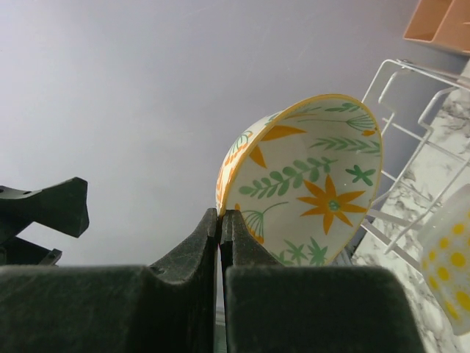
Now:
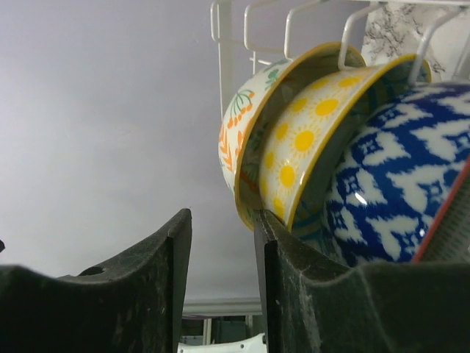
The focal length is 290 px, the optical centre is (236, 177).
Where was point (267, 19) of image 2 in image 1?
[357, 68]
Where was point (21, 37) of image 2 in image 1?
[123, 18]
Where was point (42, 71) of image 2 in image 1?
[130, 53]
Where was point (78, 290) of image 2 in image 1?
on the gripper
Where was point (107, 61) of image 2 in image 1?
[197, 62]
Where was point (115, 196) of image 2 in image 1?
[154, 188]
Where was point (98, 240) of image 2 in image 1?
[119, 225]
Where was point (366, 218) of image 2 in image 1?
out of view
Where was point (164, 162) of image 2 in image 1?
[215, 168]
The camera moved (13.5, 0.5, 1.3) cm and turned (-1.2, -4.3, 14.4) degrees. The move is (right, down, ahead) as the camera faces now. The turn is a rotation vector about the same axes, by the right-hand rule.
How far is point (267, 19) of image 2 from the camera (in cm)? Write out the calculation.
Match in image 1: (357, 68)
Lens distortion: small
Without the rotation = (357, 68) rotated by (1.2, 4.3, -14.4) degrees = (351, 27)
Parallax in x = 351 − 267 = 84 px
Pixels from centre = 351 − 236 = 115 px
Depth = (focal length × move right − pixels from centre × move ahead) / parallax = (290 × 13.5 − 115 × 1.3) / 84 = (3915 − 149.5) / 84 = 3765.5 / 84 = 44.8 cm
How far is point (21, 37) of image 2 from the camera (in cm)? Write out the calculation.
Match in image 1: (123, 18)
Lens distortion: small
Without the rotation = (123, 18) rotated by (1.2, 4.3, -14.4) degrees = (111, 45)
Parallax in x = 111 − 21 = 90 px
Pixels from centre = 111 − 236 = -125 px
Depth = (focal length × move right − pixels from centre × move ahead) / parallax = (290 × 13.5 − (-125) × 1.3) / 90 = (3915 − (-162.5)) / 90 = 4077.5 / 90 = 45.3 cm
